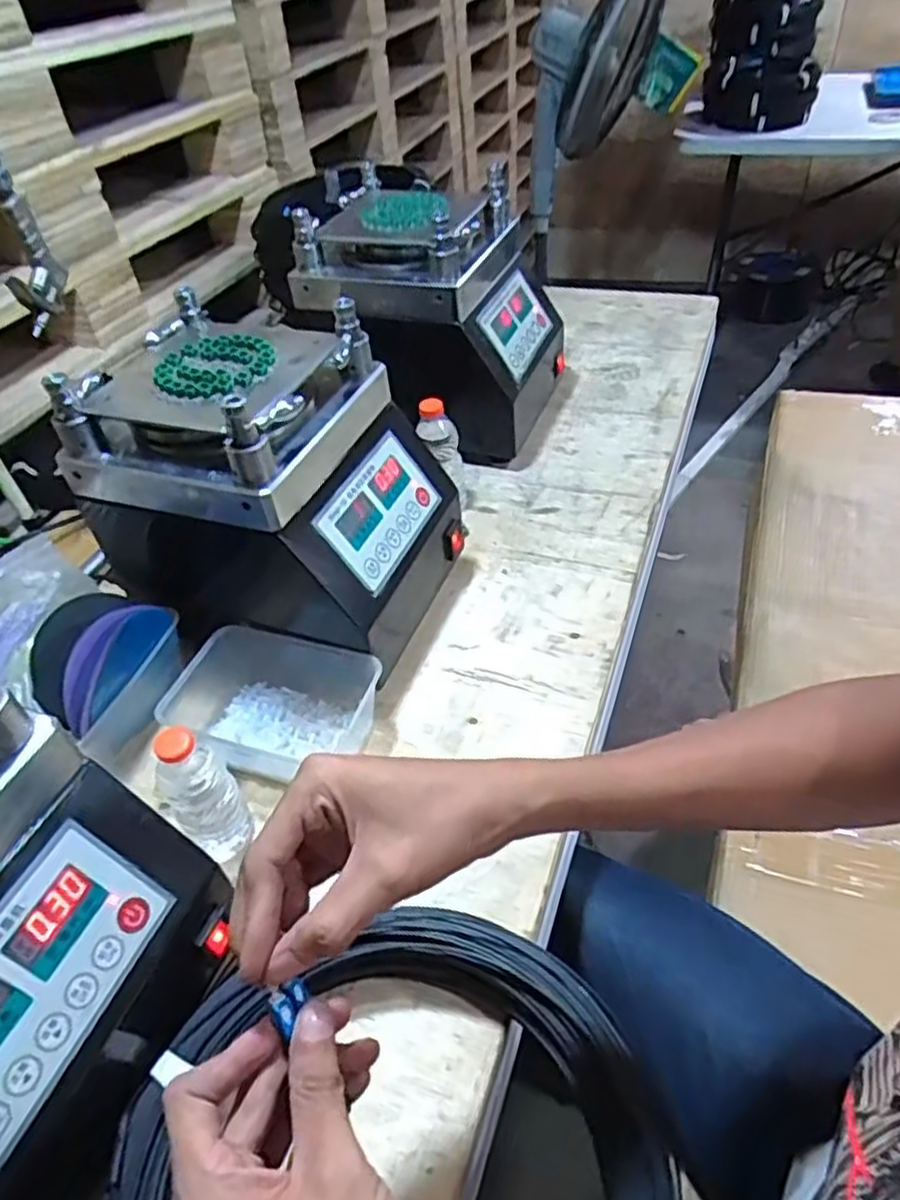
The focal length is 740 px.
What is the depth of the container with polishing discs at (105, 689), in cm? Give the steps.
Edge pixels: (173, 610), (63, 727)
Physical size ≈ 14.7 cm
Apparent size = √((173 − 63)² + (727 − 610)²) = 161 px
Distance = focal length × physical size ÷ apparent size = 740 × 14.7 ÷ 161 = 67.6 cm
